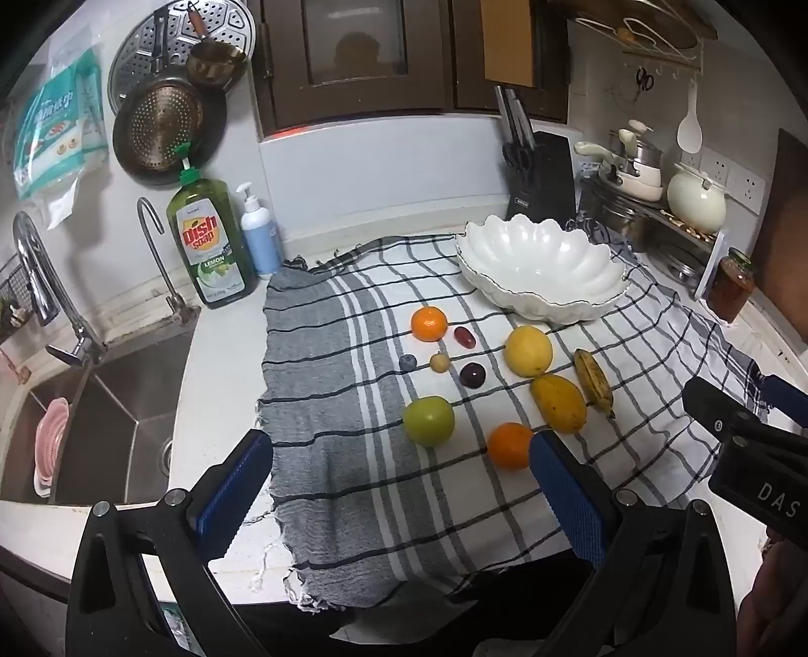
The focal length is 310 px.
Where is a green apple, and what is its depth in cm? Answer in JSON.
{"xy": [429, 419], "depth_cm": 27.0}
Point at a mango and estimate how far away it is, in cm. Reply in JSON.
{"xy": [557, 403], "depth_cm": 27.8}
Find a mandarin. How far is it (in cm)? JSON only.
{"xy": [429, 323], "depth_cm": 37.9}
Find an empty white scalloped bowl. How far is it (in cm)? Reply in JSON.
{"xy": [543, 268], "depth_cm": 50.8}
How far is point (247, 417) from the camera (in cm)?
32.8
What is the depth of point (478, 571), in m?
0.214
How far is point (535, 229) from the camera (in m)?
0.522
